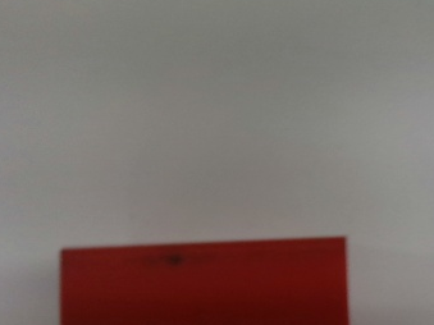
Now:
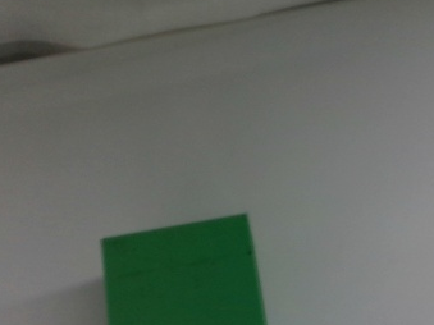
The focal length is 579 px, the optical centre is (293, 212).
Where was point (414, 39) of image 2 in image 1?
out of view
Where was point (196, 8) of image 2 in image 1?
out of view
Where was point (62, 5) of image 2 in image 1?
out of view
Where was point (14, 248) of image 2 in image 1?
out of view
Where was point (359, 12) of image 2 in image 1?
out of view
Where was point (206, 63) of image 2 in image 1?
out of view
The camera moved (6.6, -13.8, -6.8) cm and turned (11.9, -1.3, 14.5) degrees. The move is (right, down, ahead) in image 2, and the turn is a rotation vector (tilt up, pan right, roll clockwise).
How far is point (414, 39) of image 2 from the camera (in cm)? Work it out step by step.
Match in image 1: out of view, so can't triangulate
Depth ≈ 26.2 cm
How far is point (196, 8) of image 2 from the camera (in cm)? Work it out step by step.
Match in image 1: out of view, so can't triangulate
Depth ≈ 24.9 cm
